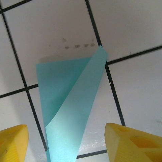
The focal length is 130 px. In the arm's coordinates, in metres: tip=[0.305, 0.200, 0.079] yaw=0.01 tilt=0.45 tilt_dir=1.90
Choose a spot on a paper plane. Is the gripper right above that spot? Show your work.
Paper plane: at (70, 108)
Going straight down, the gripper lands at: (74, 109)
Offset right in the picture: about -0.004 m
Offset up in the picture: about 0.002 m
Picture right, in the arm's axes = (cos(yaw), sin(yaw)) = (cos(0.01), sin(0.01)) = (1.000, 0.010)
Picture up, in the arm's axes = (-sin(yaw), cos(yaw)) = (-0.010, 1.000)
Move = offset right * picture right + offset up * picture up = -0.004 * (1.000, 0.010) + 0.002 * (-0.010, 1.000) = (-0.004, 0.002) m
Target = tip + move = (0.305, 0.200) + (-0.004, 0.002) = (0.301, 0.202) m
Length of the move = sqrt((-0.004)^2 + 0.002^2) = 0.004 m
Lined up (within 0.02 m)? 0.004 < 0.02, so yes
